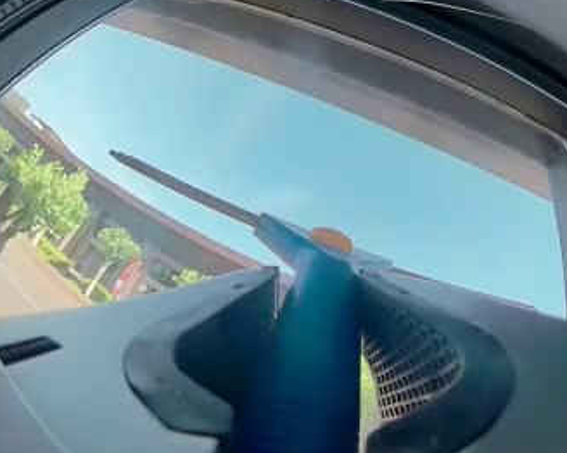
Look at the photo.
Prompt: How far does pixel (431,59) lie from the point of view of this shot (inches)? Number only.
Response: 10.3

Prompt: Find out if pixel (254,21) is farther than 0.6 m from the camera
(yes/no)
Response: No.

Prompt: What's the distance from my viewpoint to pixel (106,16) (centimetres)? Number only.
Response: 27.4

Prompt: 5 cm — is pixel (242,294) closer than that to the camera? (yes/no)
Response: No.

